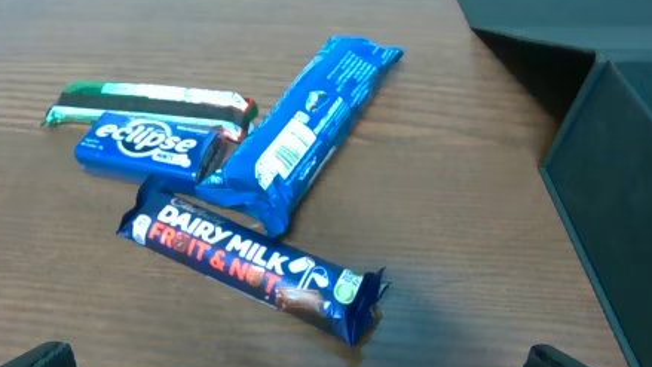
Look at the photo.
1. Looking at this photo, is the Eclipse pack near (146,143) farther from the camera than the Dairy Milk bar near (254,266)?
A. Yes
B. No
A. Yes
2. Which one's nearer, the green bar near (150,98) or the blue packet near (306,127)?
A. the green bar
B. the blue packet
B. the blue packet
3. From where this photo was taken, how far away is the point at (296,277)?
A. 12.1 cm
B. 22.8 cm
B. 22.8 cm
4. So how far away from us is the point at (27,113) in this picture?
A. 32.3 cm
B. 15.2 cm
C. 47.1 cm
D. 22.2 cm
A. 32.3 cm
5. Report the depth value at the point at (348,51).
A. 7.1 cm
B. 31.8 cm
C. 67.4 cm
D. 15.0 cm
B. 31.8 cm
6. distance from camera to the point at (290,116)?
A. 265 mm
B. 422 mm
A. 265 mm
